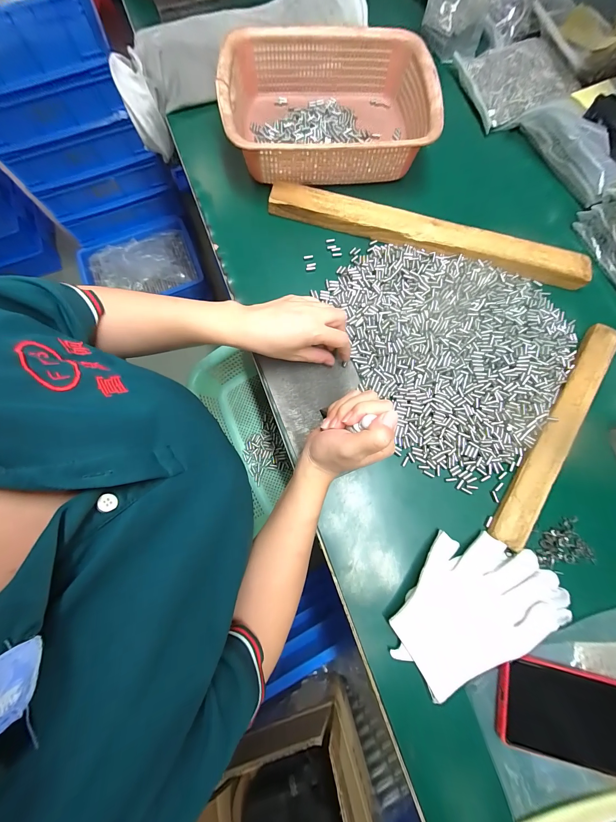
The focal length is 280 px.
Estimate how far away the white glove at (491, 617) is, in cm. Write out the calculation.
Edges: (392, 658), (534, 553)
Physical size: about 18.3 cm
Size in pixels = sqrt((534 - 392)^2 + (658 - 553)^2) = 177 px
Depth = focal length * physical size / size in pixels = 280 * 18.3 / 177 = 28.9 cm
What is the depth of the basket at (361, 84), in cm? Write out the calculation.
Edges: (218, 108), (444, 109)
Physical size: about 33.0 cm
Size in pixels = sqrt((444 - 218)^2 + (109 - 108)^2) = 226 px
Depth = focal length * physical size / size in pixels = 280 * 33.0 / 226 = 40.9 cm
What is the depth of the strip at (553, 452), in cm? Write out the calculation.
Edges: (610, 328), (502, 543)
Physical size: about 29.0 cm
Size in pixels = sqrt((610 - 502)^2 + (543 - 328)^2) = 241 px
Depth = focal length * physical size / size in pixels = 280 * 29.0 / 241 = 33.7 cm
